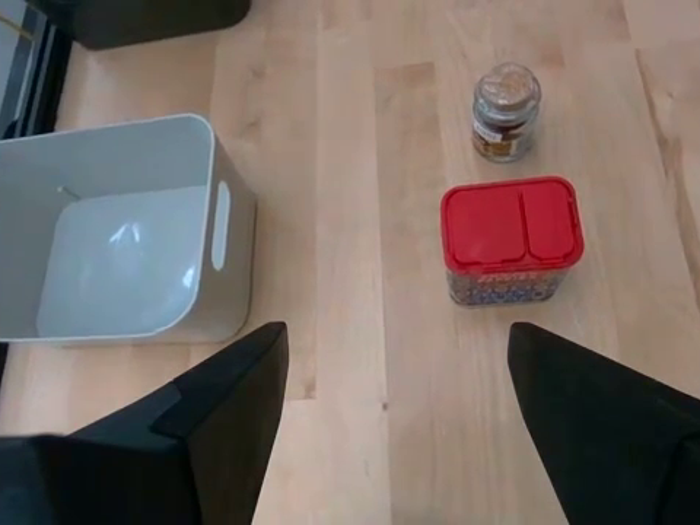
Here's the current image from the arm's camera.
Before I pick it up, is the red-lidded spice box wider than 0.04 m? (Y/N) Answer: Y
Before I pick it up, is the round jar located at [508, 94] wider than 0.09 m? (Y/N) Answer: N
Which is nearer to the camera, would you say: the white bin or the red-lidded spice box? Answer: Closer: the red-lidded spice box
If you stretched a string from the white bin located at [113, 261] straight to the round jar located at [508, 94], how long would it be? Answer: That's roughly 0.310 m.
From end to end, how long is the round jar located at [508, 94]? Answer: Somewhere around 0.062 m.
